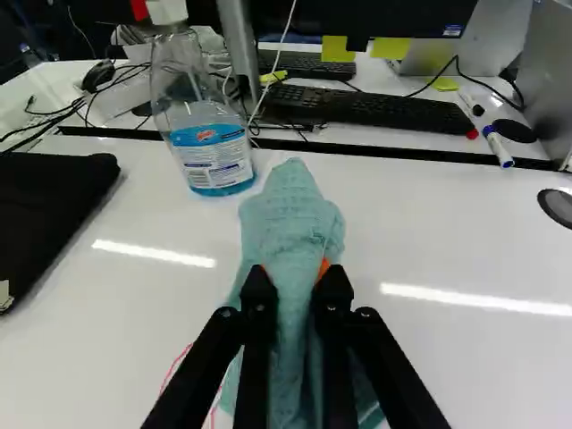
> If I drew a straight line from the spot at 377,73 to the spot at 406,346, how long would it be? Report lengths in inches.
Around 28.1 inches.
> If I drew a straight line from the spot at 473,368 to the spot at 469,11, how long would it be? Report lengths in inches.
Around 22.2 inches.
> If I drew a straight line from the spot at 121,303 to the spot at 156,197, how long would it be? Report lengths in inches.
Around 6.8 inches.
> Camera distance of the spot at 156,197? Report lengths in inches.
13.9 inches or so.
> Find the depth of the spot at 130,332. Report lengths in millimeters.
Roughly 233 millimeters from the viewpoint.
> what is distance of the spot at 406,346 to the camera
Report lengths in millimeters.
Estimated at 225 millimeters.
